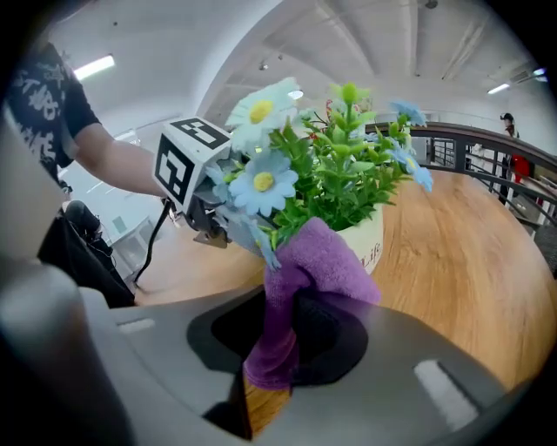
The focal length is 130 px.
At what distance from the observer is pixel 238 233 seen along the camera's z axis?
122 mm

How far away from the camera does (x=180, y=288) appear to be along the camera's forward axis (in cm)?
18.2

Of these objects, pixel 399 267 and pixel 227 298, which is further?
pixel 399 267

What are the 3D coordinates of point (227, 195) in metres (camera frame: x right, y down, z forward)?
(-0.049, -0.023, 0.116)

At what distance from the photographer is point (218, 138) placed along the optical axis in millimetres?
122

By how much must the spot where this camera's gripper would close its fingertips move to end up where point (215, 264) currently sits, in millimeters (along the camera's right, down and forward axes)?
(-115, 29, 119)

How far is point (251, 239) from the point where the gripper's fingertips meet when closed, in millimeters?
43

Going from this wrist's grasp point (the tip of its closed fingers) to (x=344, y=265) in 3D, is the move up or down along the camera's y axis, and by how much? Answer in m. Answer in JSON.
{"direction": "up", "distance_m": 0.020}

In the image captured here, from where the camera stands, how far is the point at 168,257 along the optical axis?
0.941ft

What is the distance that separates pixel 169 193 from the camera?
121 mm

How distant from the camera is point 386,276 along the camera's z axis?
123 mm

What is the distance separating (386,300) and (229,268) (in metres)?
0.22

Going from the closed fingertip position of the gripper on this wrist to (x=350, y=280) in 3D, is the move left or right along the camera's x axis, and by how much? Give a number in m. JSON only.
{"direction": "right", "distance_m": 0.057}

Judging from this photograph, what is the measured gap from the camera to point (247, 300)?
0.07 meters

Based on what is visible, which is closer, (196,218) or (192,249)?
(196,218)

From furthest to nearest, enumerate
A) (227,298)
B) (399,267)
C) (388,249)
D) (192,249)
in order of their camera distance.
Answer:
(192,249)
(388,249)
(399,267)
(227,298)

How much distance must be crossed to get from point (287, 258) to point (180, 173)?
0.403 ft

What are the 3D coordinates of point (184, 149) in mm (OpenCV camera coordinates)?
(-81, -60, 88)

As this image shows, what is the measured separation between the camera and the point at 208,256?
0.25m

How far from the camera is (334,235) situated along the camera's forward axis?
0.10 metres

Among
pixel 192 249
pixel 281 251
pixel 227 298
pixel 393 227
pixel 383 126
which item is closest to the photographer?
pixel 227 298

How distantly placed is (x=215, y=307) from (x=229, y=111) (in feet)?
18.46

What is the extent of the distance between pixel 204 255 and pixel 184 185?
7.91 inches

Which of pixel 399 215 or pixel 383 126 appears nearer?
pixel 399 215

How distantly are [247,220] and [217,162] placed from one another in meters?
0.07

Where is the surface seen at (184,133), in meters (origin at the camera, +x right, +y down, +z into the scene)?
(-0.090, -0.081, 0.093)

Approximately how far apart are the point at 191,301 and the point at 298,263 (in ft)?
0.25
